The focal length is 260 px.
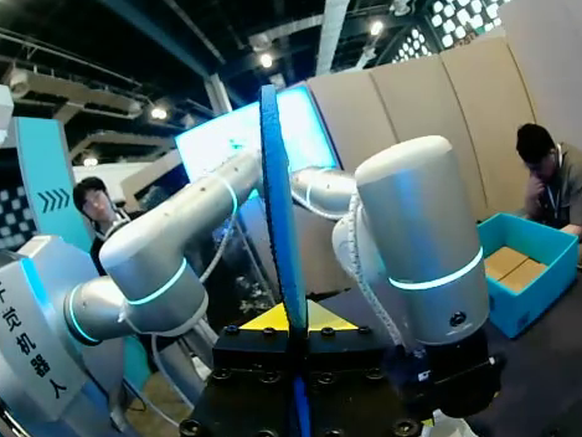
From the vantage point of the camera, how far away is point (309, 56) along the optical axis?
5.50 meters

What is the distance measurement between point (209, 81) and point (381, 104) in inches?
173.39

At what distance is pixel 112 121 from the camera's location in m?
4.59

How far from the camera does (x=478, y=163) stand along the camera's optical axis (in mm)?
2085

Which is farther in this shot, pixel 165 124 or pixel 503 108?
pixel 165 124

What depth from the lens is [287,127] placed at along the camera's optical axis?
1.79 metres

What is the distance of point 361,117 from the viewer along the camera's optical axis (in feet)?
6.48

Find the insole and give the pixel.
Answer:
(278, 212)

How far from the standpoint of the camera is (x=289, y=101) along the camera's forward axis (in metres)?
1.76

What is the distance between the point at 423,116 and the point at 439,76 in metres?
0.48

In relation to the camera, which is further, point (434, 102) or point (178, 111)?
point (178, 111)

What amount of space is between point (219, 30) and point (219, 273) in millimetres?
4444

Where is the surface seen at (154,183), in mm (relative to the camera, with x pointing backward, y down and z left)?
(-2334, -337, 1360)

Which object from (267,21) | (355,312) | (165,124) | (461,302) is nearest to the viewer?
(461,302)

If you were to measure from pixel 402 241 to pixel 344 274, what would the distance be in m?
2.10

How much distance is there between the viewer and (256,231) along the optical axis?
7.756 feet

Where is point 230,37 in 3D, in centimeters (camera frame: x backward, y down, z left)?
(-426.1, -361.9, 126.6)

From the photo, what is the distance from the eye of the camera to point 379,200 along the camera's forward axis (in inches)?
7.68
